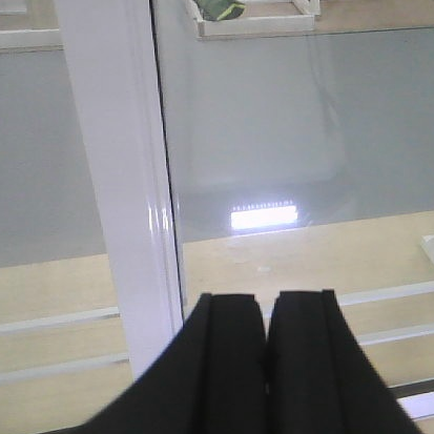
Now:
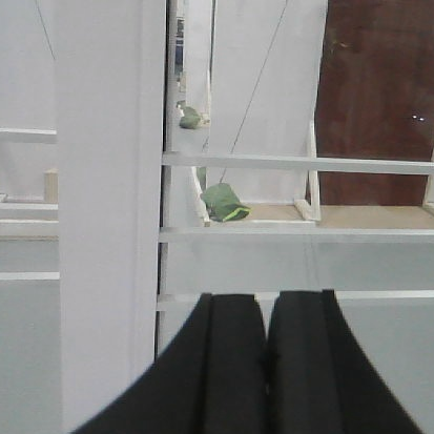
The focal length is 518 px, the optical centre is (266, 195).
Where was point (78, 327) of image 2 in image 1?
[70, 0]
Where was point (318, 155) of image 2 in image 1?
out of view
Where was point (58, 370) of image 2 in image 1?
[60, 60]
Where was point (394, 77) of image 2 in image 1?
out of view
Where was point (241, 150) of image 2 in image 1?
out of view
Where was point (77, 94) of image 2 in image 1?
out of view
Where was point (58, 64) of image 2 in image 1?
out of view
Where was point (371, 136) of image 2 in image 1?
out of view
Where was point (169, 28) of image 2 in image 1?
out of view
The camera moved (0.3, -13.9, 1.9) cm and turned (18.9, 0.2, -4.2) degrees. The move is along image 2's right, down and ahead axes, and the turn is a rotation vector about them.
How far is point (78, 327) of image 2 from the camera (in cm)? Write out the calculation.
In image 1: (70, 0)
Lens distortion: small
With the camera's turn undone = (70, 0) rotated by (-18.9, -0.2, 4.2) degrees = (89, 166)
Shift in y = 166 - 327 = -161 px
Pixels from centre = 166 - 195 = -29 px
Depth = (focal length * move down - pixels from centre * move ahead) / shift = (518 * (-13.9) - (-29) * 1.9) / (-161) = (-7200.2 - (-55.1)) / (-161) = -7145.1 / (-161) = 44.4 cm
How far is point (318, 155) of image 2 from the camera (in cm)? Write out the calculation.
In image 1: out of view, so can't triangulate
Estimated depth ≈ 46.2 cm
